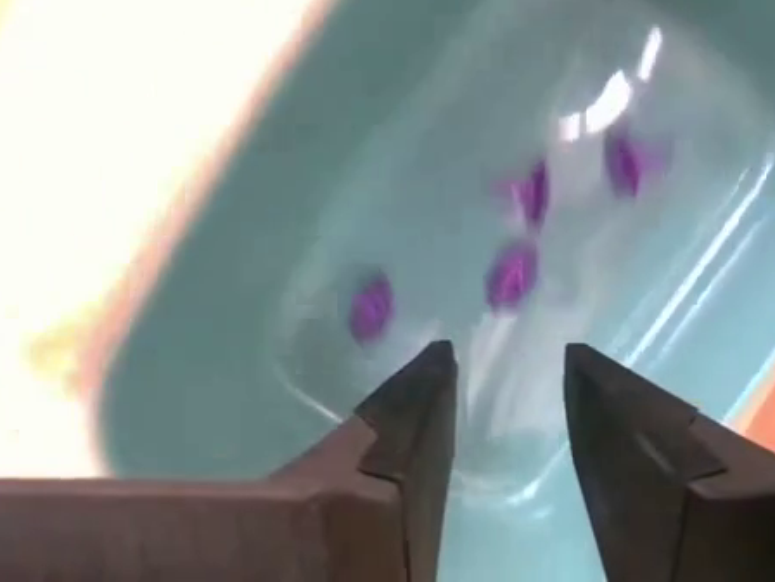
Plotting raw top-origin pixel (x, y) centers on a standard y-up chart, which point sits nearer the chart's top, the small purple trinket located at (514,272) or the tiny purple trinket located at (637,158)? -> The small purple trinket.
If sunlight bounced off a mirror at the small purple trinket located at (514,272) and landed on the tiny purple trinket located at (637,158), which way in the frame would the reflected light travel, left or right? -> Right.
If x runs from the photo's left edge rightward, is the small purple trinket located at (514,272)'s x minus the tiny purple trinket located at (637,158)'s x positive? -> No.
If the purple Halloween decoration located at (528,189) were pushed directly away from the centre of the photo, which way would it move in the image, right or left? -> Right.
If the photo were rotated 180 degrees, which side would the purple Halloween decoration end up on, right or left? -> Left.
